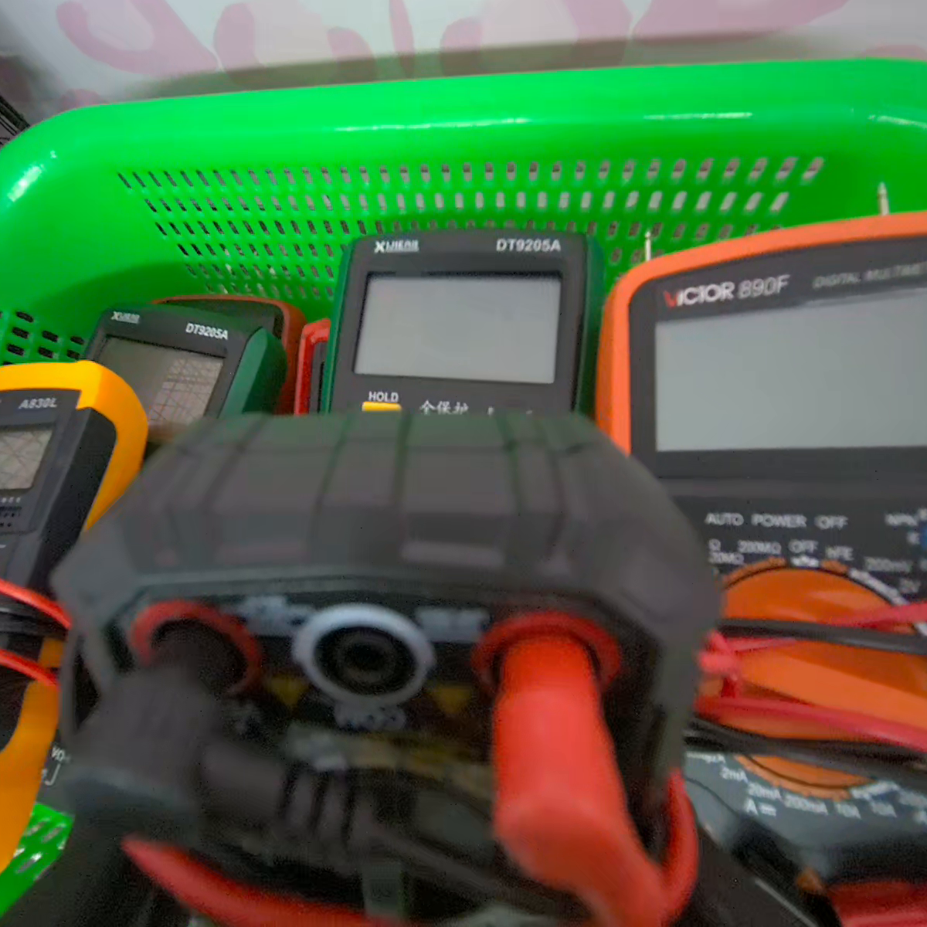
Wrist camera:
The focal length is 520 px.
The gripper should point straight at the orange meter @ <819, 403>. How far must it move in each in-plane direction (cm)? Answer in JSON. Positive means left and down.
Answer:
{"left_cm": -9.4, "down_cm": -4.8}
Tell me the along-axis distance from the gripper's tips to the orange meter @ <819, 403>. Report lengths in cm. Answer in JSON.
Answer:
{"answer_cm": 4.6}
